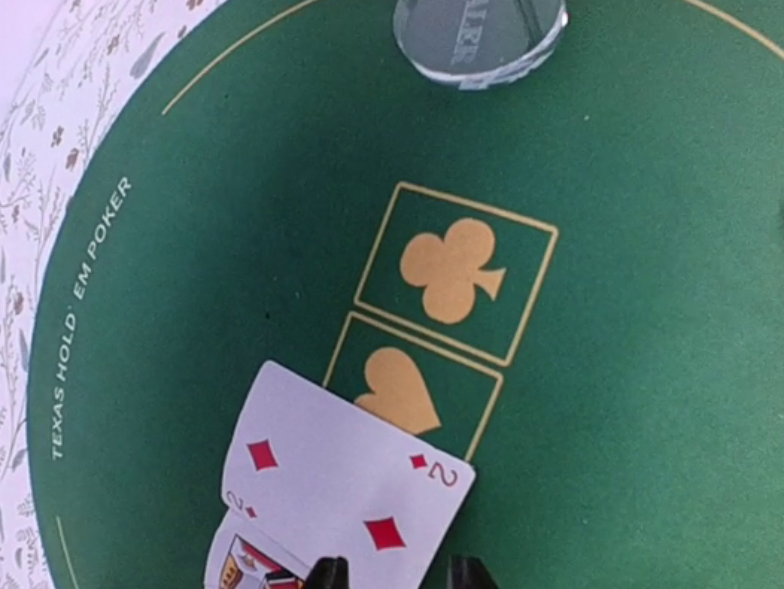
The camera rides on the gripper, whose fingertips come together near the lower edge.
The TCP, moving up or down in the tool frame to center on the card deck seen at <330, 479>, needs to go 29 mm down.
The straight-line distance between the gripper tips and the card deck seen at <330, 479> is 71 mm.
